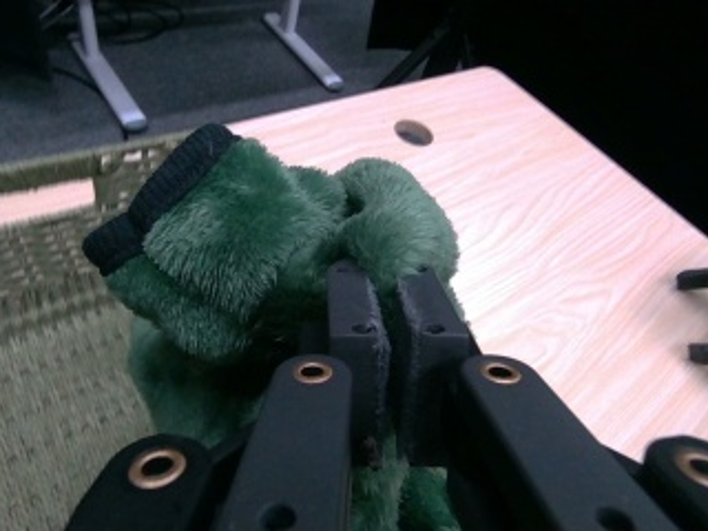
The fluffy green garment at pixel column 228, row 237 stays where it is. Does the dark ribbed cuff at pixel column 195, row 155 need to move up or down in the image to get there?

down

right or left: to end up in the horizontal centre of the frame, which way does the dark ribbed cuff move?

right

